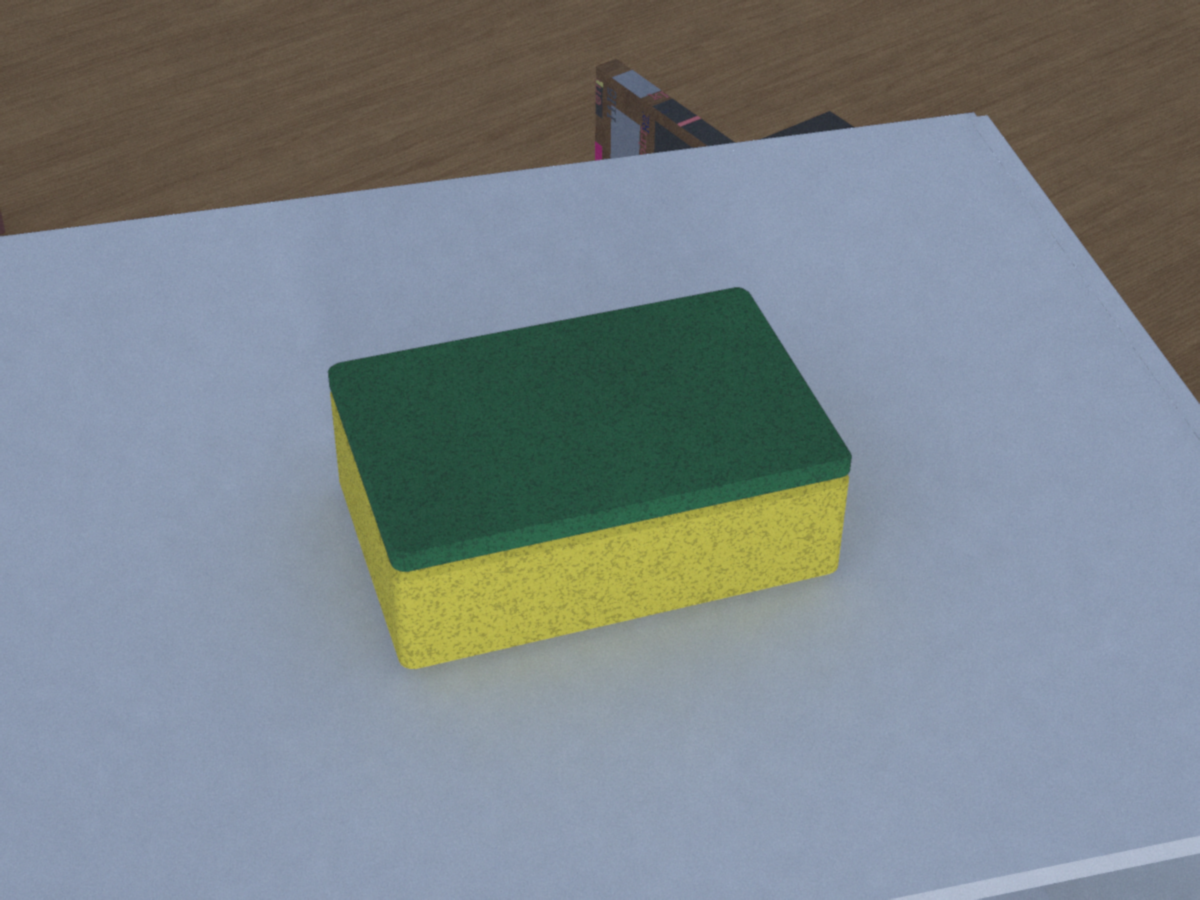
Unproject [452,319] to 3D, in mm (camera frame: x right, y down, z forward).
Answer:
(-43, -38, 573)

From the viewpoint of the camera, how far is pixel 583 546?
0.46 meters

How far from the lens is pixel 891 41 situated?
3828 millimetres

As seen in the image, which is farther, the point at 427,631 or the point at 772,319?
the point at 772,319

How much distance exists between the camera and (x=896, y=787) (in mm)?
445

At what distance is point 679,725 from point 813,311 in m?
0.17

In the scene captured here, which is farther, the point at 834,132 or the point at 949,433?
the point at 834,132

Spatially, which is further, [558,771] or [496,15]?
[496,15]

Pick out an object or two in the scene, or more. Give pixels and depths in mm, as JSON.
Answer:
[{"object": "sponge", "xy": [584, 473], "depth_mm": 464}]

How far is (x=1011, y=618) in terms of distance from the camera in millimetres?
485

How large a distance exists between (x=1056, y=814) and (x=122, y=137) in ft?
10.87

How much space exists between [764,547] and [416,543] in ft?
0.29

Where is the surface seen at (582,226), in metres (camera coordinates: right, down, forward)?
(-0.005, -0.069, 0.609)

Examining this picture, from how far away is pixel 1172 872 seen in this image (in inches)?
23.35

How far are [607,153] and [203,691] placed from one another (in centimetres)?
117.0

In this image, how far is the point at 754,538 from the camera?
47.6cm

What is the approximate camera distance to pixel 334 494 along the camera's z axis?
20.32 inches

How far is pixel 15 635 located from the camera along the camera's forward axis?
1.566 ft
